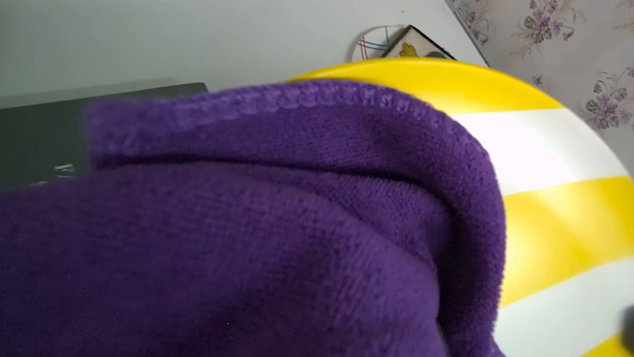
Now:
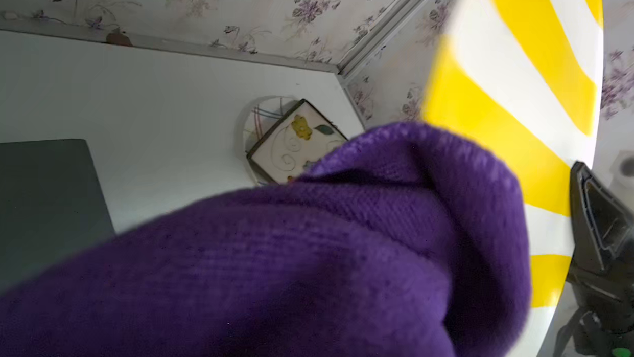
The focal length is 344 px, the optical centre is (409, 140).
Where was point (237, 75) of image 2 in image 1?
[340, 9]
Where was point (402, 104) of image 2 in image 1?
[525, 17]
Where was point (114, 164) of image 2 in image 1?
hidden
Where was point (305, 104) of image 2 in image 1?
[412, 30]
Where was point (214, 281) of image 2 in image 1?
on the gripper
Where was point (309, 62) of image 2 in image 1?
out of view
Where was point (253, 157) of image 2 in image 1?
hidden
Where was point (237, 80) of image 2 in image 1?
[340, 14]
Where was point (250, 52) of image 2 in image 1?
out of view
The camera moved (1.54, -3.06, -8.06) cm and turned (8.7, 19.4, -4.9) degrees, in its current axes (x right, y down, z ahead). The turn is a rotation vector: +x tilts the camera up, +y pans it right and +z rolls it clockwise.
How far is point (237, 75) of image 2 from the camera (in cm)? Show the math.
Same point in image 1: (340, 9)
Lens distortion: small, but non-square pixels can throw off triangulation
Depth by eye: about 63.1 cm
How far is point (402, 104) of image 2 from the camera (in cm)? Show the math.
Same point in image 1: (525, 17)
Lens distortion: small, but non-square pixels can throw off triangulation
Depth by eye: about 91.1 cm
